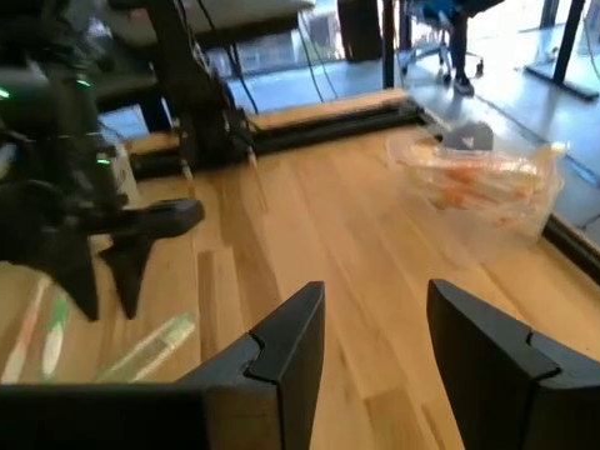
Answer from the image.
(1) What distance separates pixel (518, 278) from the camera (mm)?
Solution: Around 411 millimetres
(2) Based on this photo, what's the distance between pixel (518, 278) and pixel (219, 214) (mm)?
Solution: Around 393 millimetres
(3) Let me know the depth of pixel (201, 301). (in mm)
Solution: Around 455 millimetres
